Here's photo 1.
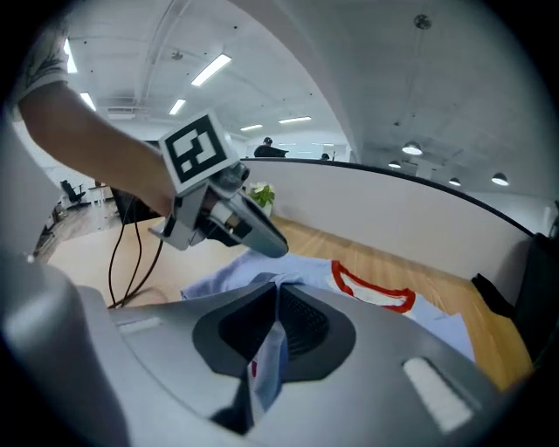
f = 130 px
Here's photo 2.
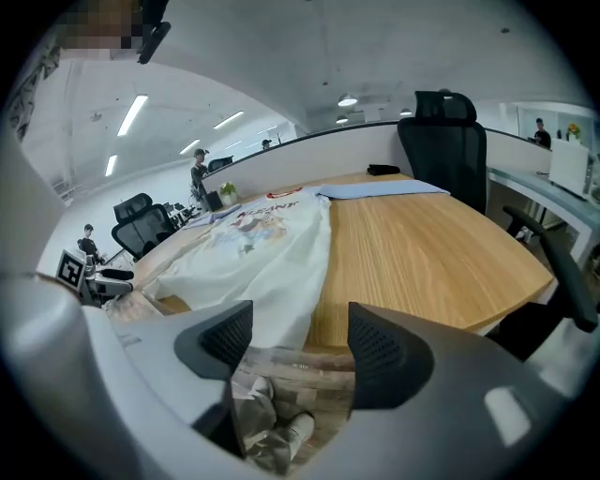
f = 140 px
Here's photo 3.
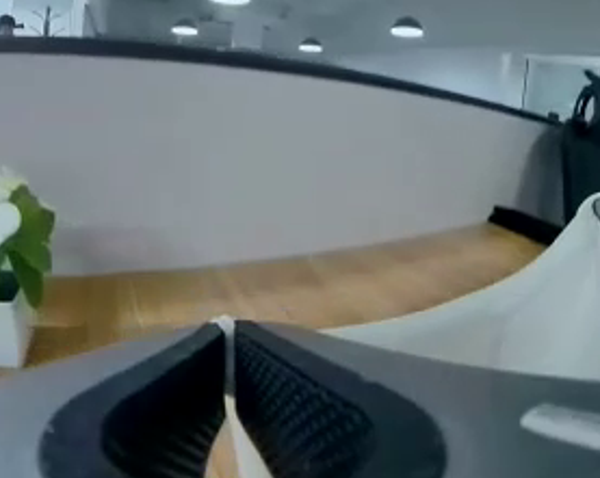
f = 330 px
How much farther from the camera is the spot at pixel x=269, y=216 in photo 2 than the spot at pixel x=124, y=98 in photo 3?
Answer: 152 mm
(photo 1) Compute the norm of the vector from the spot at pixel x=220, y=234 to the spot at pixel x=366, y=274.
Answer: 308 mm
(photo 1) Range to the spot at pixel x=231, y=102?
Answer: 3540 mm
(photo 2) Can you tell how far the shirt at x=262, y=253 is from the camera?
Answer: 243 mm
